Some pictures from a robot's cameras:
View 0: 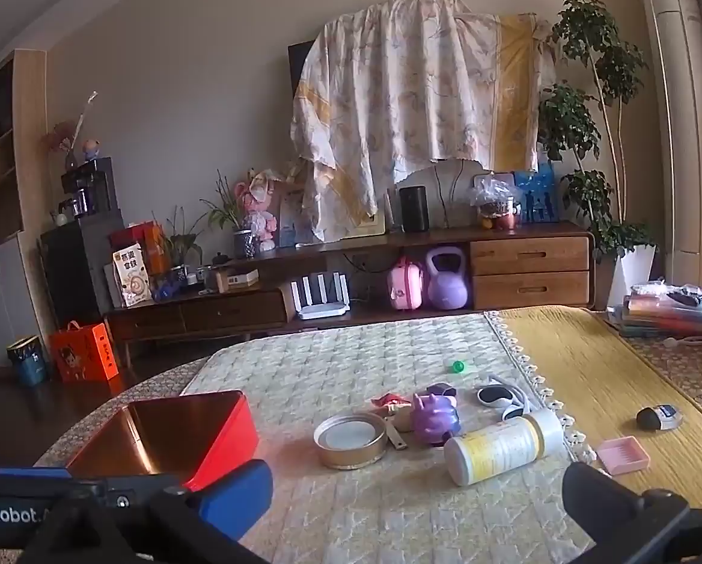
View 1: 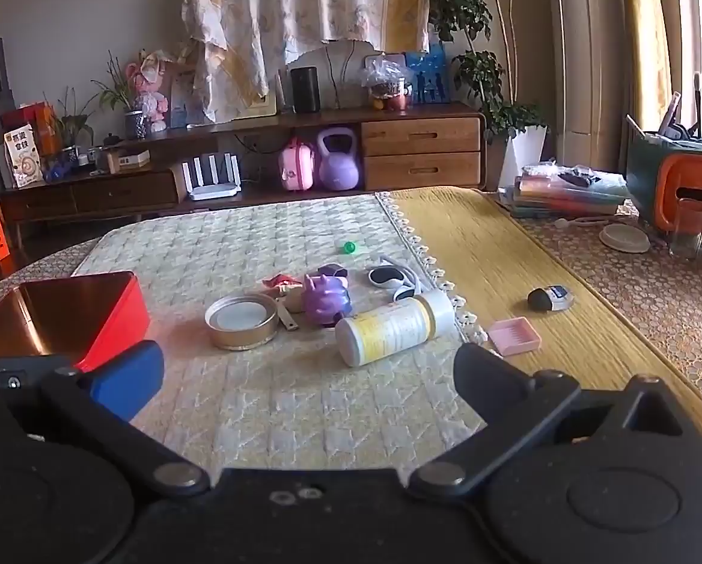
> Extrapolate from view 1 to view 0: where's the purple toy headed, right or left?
right
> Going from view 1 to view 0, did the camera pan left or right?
left
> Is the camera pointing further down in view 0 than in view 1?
no
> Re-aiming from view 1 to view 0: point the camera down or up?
up
